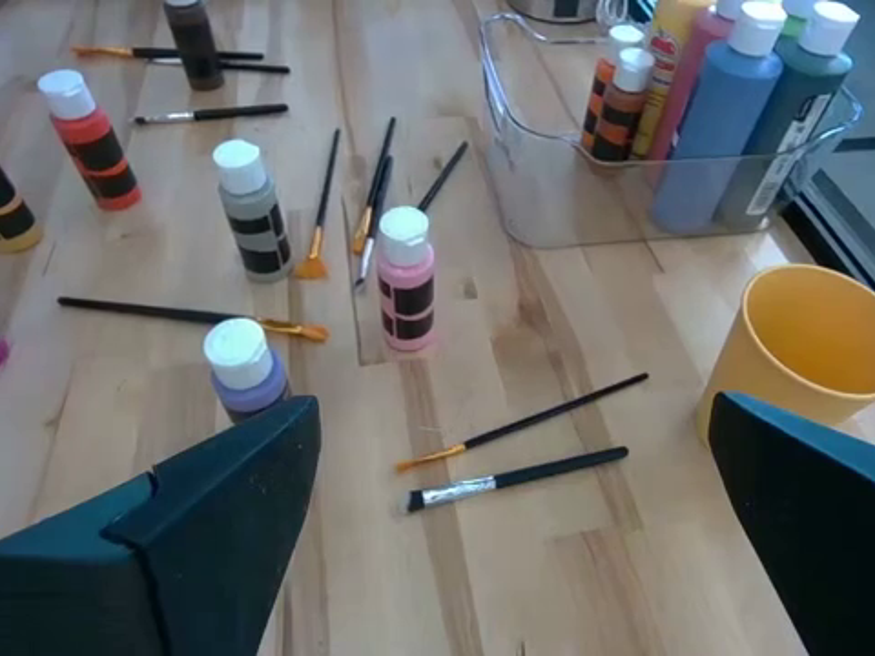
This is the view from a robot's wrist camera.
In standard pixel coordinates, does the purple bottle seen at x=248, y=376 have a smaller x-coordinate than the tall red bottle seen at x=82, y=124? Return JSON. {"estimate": "no"}
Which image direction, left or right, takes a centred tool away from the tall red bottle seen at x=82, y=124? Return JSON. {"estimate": "right"}
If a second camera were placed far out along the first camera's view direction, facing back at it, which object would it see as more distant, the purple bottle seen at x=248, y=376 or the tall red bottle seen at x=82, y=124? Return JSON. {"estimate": "the purple bottle"}
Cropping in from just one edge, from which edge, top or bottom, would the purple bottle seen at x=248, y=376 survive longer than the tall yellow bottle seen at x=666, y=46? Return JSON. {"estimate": "top"}
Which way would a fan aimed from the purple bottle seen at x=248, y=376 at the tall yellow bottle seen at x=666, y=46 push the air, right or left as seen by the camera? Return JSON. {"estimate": "right"}
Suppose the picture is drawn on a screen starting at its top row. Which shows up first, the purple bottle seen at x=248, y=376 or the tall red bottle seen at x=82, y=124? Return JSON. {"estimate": "the tall red bottle"}
